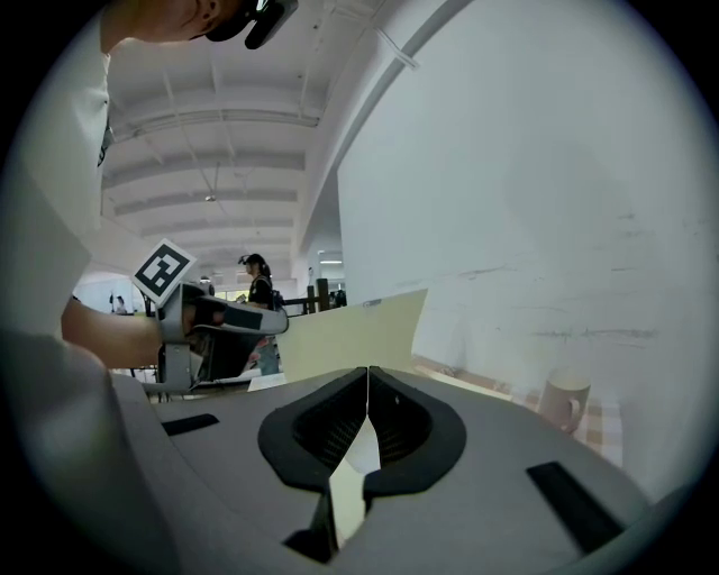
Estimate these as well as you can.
Depth estimate for the surface at (246, 206), please. Reply in plain English. -> Approximately 3.69 m.
Distance, the surface at (253, 217) to the surface at (274, 146)? Reply in plain English. -> Close to 2.59 m.
Tell me which of the surface at (269, 327) and the surface at (315, 259) sits nearer to the lens. Reply in plain English. -> The surface at (269, 327) is nearer the lens.
Check: the surface at (253, 217) nearer than 9.4 m to camera? -> Yes.
What's the distance to the surface at (273, 334) from the camera position? Reply in plain English. -> 0.18 m, roughly.
Please give distance of the surface at (273, 334) from the surface at (315, 259). Reply in plain English. -> About 4.66 m apart.
